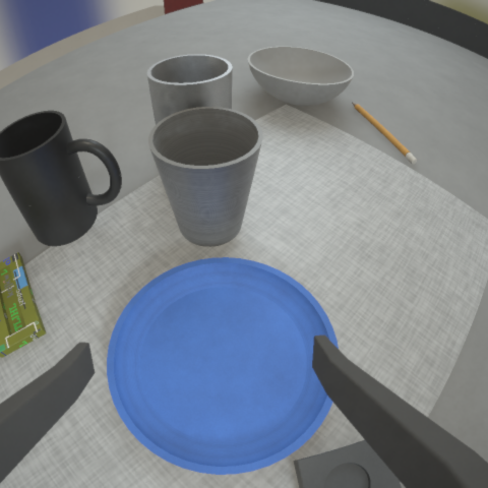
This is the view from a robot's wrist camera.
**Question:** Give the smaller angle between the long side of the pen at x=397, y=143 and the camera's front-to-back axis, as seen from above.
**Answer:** approx. 22 deg

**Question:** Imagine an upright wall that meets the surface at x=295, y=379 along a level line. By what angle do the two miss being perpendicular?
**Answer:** approx. 0 deg

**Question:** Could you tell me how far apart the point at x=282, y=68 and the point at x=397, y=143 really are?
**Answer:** approx. 214 mm

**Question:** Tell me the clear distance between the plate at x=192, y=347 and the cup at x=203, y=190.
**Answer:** approx. 18 mm

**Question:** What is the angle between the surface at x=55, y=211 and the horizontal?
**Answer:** approx. 90 deg

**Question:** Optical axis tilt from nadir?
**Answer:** approx. 39 deg

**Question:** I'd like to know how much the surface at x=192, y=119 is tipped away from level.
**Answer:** approx. 82 deg

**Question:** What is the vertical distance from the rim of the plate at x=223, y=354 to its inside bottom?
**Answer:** approx. 9 mm

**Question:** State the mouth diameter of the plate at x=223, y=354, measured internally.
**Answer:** approx. 142 mm

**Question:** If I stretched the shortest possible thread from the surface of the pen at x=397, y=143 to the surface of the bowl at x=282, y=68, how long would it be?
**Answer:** approx. 28 mm

